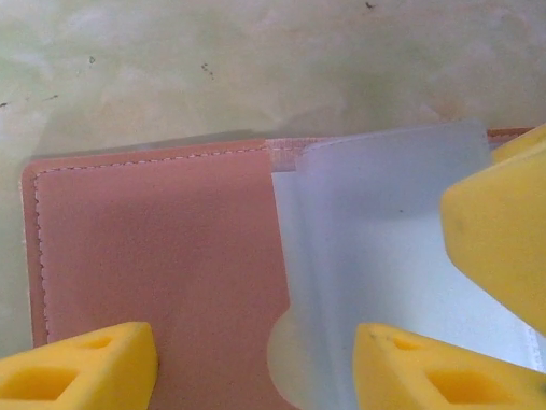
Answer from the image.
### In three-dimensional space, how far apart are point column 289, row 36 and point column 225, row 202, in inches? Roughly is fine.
2

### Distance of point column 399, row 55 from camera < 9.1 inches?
yep

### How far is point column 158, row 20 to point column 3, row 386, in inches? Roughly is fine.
3

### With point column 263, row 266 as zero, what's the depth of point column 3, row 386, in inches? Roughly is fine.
-2

